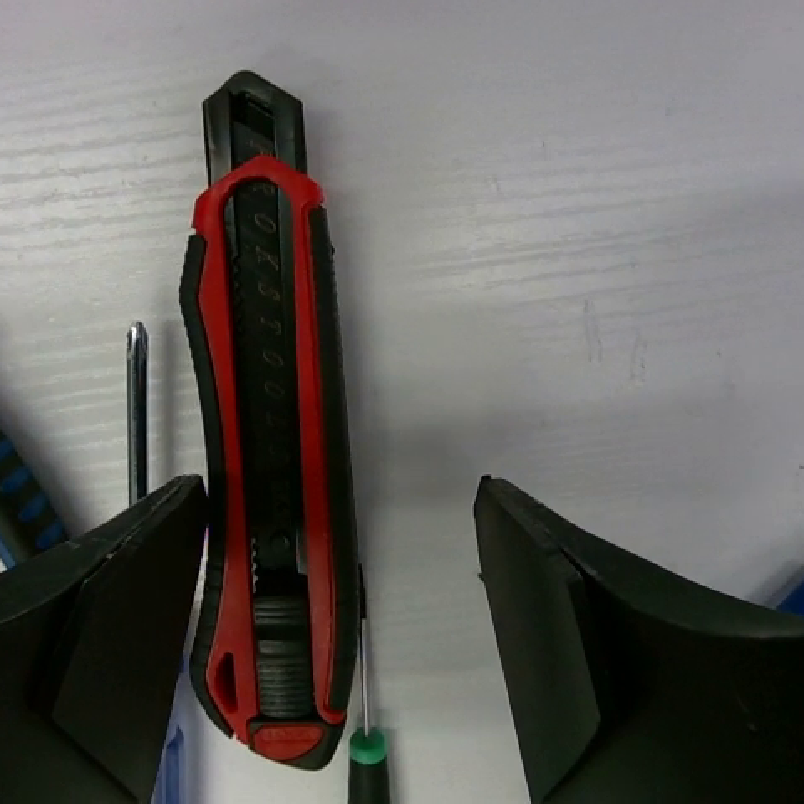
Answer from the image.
Exercise: find the lateral displacement from the fingertips to the red-and-black cutter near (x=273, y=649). In centimetres, please.

1.5 to the left

how much distance between gripper fingers and the green-banded black screwdriver
In centimetres, please. Number only.

7.5

Estimate depth: the red-and-black cutter. In centimetres, please. Number only.

15.1

